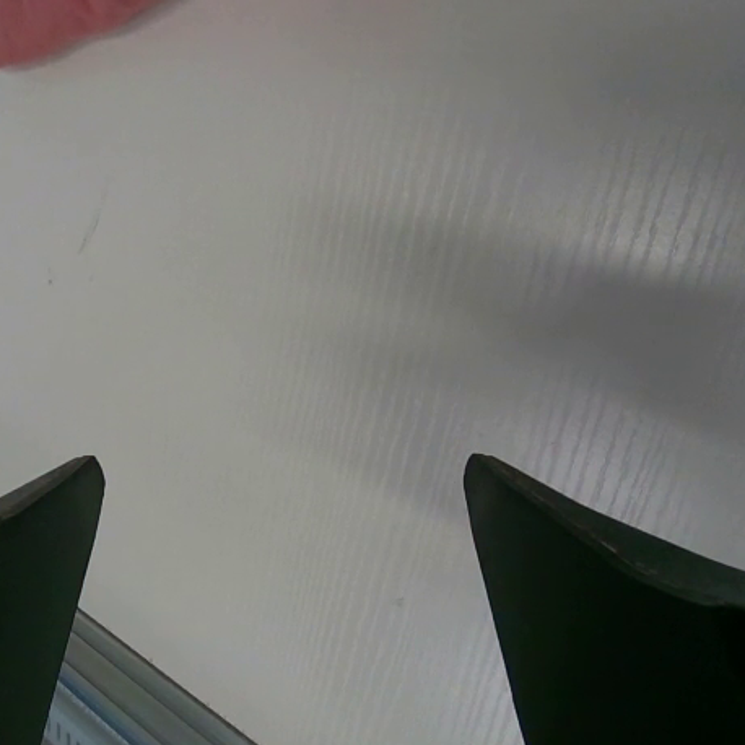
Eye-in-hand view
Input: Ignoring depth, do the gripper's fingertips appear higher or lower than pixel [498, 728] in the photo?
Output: higher
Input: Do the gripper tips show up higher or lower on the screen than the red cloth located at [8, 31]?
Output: lower
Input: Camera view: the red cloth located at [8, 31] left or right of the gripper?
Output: left
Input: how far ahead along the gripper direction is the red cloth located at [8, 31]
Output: 246 millimeters
